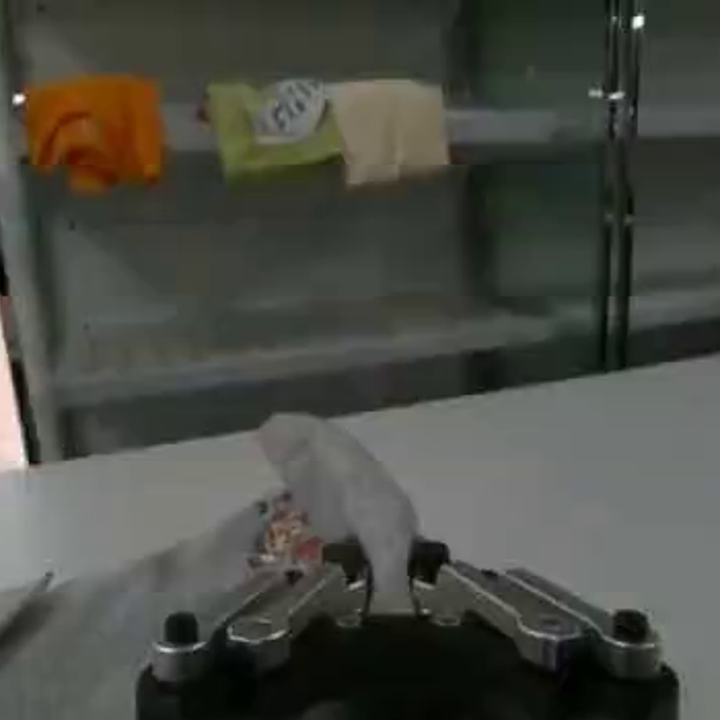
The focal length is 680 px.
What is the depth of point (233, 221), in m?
1.399
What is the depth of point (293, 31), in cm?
138.4
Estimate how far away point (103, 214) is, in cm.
131.7
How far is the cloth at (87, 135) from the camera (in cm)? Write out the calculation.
Physical size ≈ 17.8 cm
Opposite edges: (29, 142), (160, 127)
Size in pixels = sqrt((160 - 29)^2 + (142 - 127)^2) = 132 px
Depth = focal length * physical size / size in pixels = 680 * 17.8 / 132 = 91.7 cm
